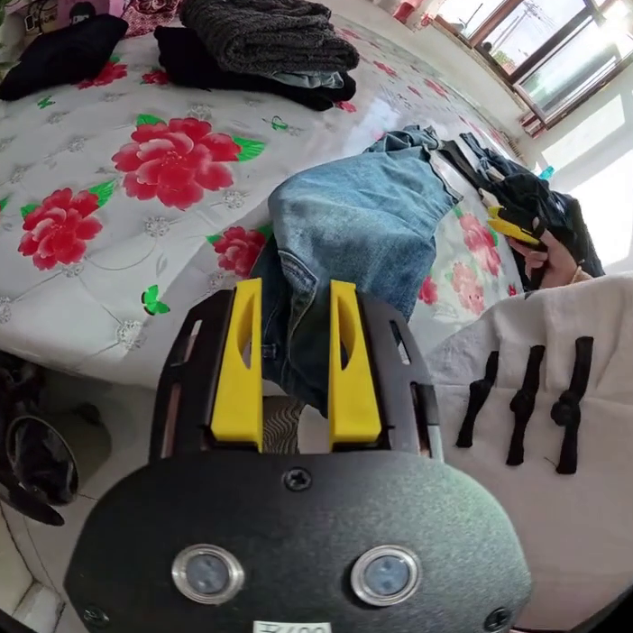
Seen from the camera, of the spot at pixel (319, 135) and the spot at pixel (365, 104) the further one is the spot at pixel (365, 104).
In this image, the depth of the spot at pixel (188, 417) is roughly 2.5 inches.
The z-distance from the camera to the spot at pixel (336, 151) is 16.9 inches.
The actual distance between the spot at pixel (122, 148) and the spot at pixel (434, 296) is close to 22.5 inches.
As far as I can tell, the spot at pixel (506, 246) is 26.3 inches from the camera.
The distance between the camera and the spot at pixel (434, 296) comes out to 17.1 inches.
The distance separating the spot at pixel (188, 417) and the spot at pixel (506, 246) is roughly 36.3 inches.
